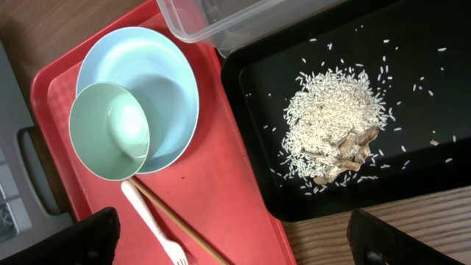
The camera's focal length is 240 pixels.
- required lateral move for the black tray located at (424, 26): Right
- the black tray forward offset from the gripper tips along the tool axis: 7.0 inches
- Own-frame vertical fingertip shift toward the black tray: Up
